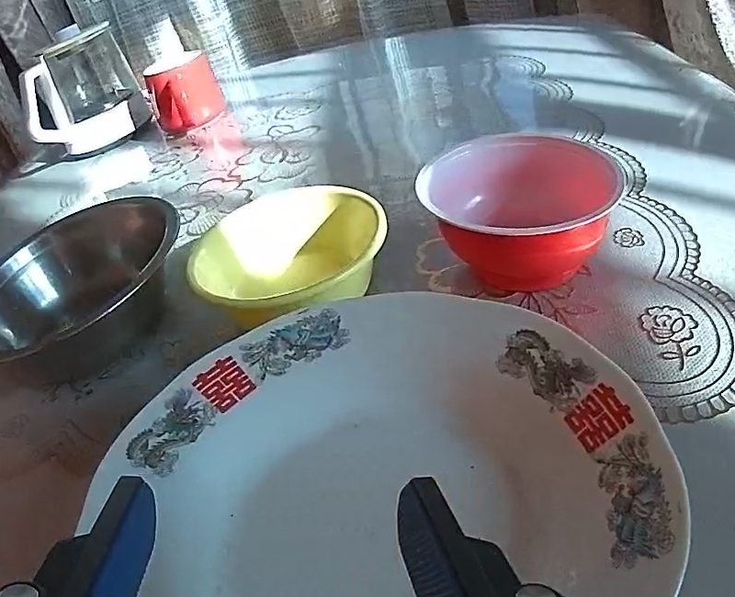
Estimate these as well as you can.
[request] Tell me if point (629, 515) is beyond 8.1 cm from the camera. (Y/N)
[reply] Y.
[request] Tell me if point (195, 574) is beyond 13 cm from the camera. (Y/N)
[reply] Y.
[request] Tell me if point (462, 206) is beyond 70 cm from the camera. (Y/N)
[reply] N.
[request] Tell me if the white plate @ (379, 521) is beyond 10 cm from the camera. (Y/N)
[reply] Y.
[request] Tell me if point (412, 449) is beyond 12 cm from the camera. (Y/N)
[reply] Y.
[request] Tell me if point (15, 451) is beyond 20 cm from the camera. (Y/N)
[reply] Y.
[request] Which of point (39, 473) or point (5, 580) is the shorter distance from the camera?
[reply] Point (5, 580) sits closer.
